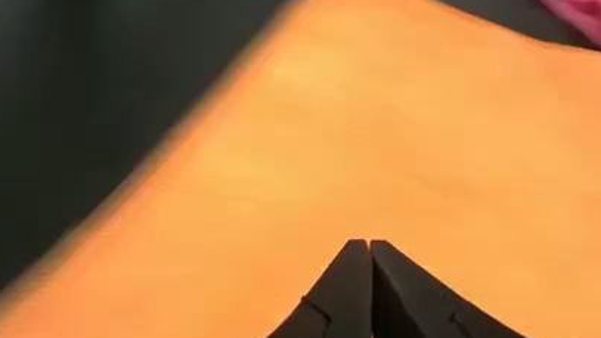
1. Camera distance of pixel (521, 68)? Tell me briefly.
Pixel (521, 68) sits 285mm from the camera.
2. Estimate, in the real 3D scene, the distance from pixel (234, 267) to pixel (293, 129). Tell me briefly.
As the crow flies, pixel (234, 267) to pixel (293, 129) is 74mm.
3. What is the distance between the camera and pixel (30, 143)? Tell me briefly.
From the viewpoint of this photo, pixel (30, 143) is 184mm away.
